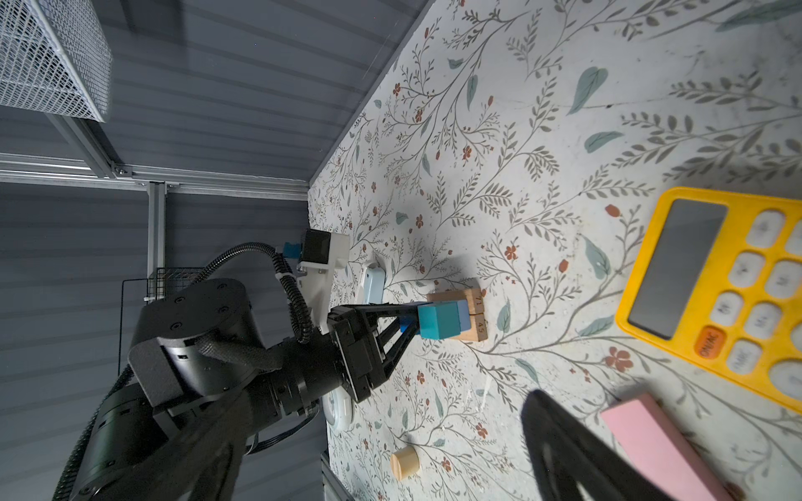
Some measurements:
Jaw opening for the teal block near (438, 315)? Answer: 3.9 centimetres
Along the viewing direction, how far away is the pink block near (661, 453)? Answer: 16.5 centimetres
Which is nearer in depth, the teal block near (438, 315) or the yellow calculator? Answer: the yellow calculator
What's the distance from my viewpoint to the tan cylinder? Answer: 38.8 centimetres
